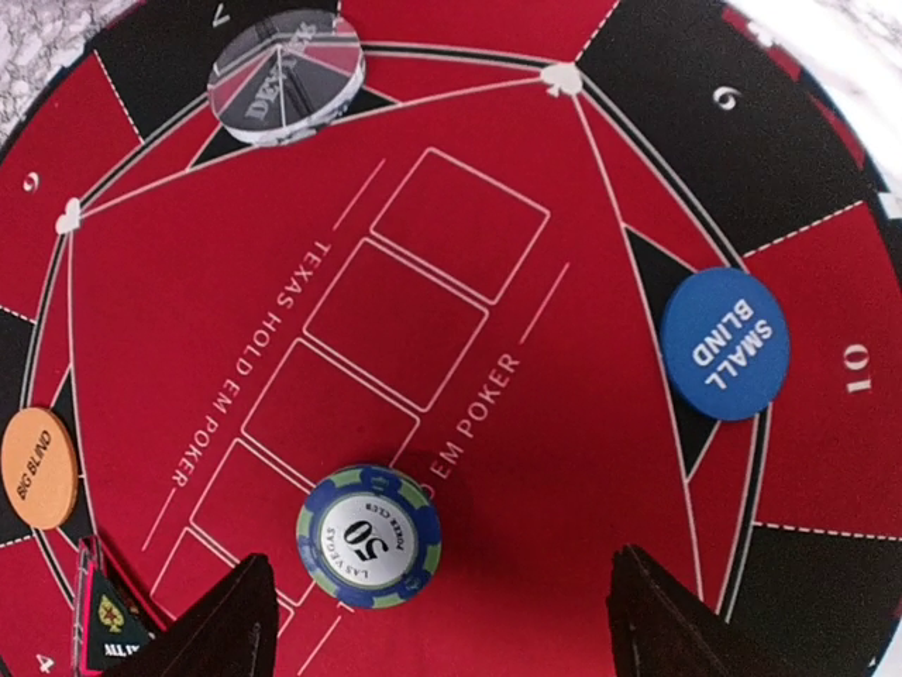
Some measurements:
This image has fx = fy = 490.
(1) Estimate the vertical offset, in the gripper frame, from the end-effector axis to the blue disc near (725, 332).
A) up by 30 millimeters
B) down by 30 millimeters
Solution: A
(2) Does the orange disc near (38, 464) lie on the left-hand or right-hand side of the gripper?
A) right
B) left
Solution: B
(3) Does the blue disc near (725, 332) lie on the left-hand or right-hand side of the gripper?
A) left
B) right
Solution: B
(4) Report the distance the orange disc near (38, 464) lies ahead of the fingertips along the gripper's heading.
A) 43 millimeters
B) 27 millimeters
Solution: A
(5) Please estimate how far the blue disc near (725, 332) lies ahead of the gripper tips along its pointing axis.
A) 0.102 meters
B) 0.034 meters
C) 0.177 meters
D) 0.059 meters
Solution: D
